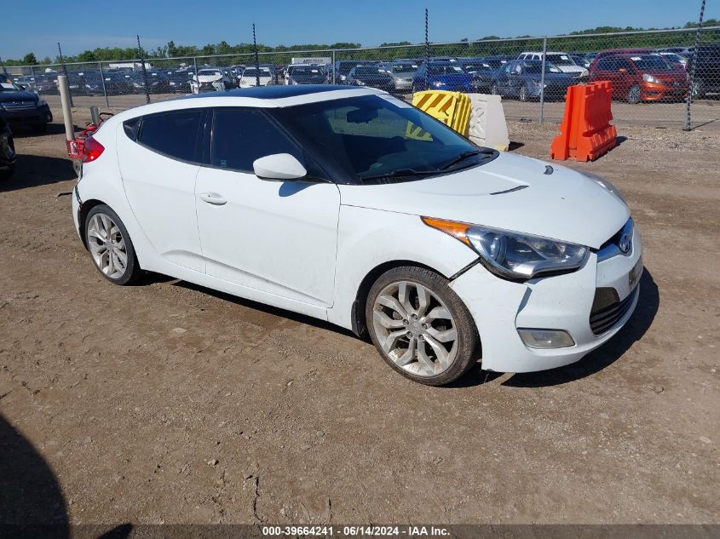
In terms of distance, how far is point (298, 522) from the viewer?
2.68 metres

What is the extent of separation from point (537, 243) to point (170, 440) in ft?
7.17

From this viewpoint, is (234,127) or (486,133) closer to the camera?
(234,127)

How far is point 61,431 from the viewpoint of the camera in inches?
133

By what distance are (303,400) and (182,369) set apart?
0.92 m

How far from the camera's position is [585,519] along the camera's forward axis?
2.59 metres

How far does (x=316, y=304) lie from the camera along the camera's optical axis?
13.0 ft

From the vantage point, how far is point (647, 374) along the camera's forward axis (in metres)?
3.65

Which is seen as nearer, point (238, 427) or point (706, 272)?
point (238, 427)

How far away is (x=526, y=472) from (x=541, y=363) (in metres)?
0.64

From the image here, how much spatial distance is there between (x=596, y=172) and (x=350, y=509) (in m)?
7.92

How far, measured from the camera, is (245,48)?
47.3 m

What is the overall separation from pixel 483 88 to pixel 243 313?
18.0 meters

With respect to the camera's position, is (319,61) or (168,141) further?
(319,61)

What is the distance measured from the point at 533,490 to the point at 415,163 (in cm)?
217

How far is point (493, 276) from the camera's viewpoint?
3.19m

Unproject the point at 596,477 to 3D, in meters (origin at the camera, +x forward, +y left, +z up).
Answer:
(2.83, -1.08, -0.95)

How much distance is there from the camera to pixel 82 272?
580 centimetres

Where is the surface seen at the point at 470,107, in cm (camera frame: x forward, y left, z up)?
(1082, -194, 283)

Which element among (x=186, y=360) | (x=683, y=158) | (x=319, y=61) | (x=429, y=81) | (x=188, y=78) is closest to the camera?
(x=186, y=360)

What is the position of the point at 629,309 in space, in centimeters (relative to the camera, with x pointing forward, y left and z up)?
(372, -162, -24)

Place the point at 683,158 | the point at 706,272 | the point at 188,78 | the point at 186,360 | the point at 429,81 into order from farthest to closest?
the point at 188,78
the point at 429,81
the point at 683,158
the point at 706,272
the point at 186,360

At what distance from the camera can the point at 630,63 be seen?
18.3 m
